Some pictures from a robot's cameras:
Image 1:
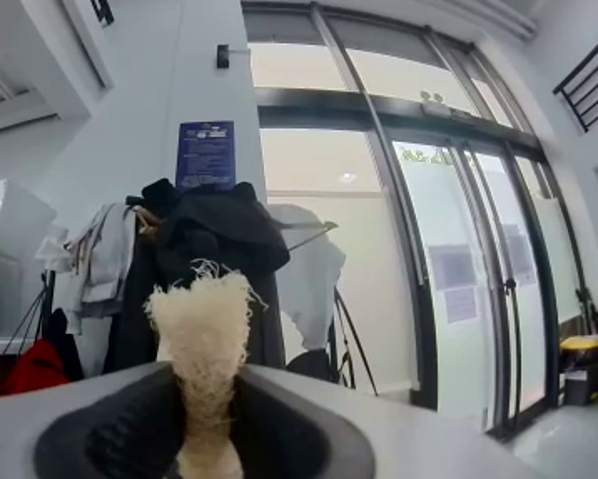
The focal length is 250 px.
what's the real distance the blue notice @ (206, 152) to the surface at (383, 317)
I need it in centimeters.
141.8 cm
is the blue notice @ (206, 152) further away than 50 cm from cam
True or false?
true
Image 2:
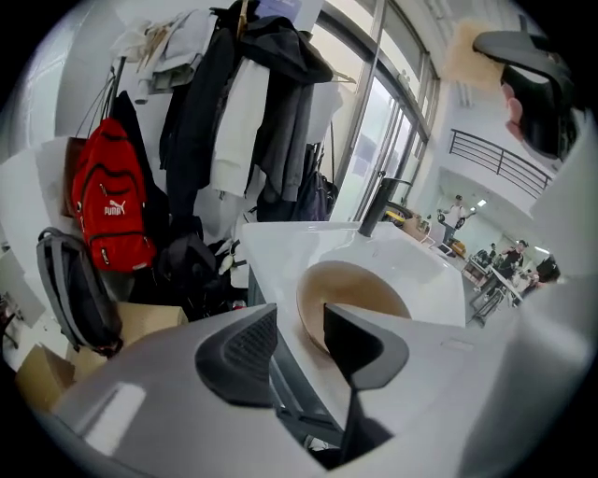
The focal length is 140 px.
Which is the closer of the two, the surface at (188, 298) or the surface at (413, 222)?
the surface at (188, 298)
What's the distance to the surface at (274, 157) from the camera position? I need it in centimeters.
53.4 cm
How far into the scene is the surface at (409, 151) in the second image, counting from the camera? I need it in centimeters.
209.5 cm
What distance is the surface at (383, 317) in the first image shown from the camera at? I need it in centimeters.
157.6 cm
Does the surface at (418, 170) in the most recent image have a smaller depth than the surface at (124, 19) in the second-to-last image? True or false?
false
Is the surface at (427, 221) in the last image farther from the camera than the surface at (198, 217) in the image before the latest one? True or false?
true
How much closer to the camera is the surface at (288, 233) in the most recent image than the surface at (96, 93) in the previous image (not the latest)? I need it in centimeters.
87.1 cm
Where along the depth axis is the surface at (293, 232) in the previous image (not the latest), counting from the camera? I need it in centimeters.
86.7 cm
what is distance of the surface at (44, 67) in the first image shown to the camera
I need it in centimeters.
70.3 cm
